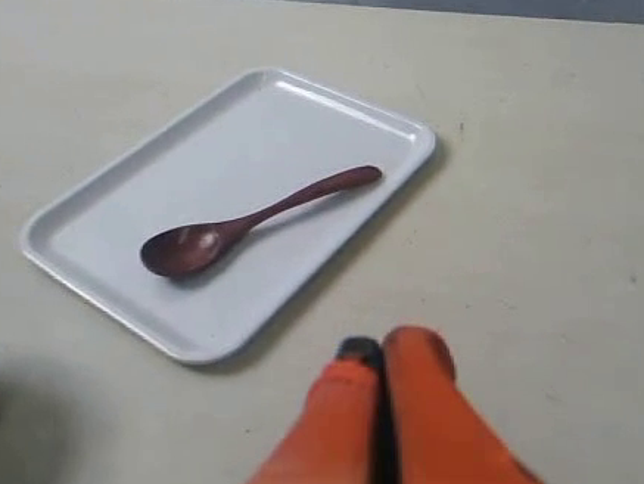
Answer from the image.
Between the spot at (x=547, y=42) and the spot at (x=28, y=431), the one more in the foreground is the spot at (x=28, y=431).
Between the spot at (x=136, y=95) and the spot at (x=307, y=421), the one more in the foreground is the spot at (x=307, y=421).
Between the spot at (x=291, y=126) and the spot at (x=304, y=46), the one more in the foreground is the spot at (x=291, y=126).
The distance between the camera and the spot at (x=599, y=146) comes out to 20.8 in.
Going straight from the spot at (x=136, y=95) to the spot at (x=307, y=421) covers 23.0 in.
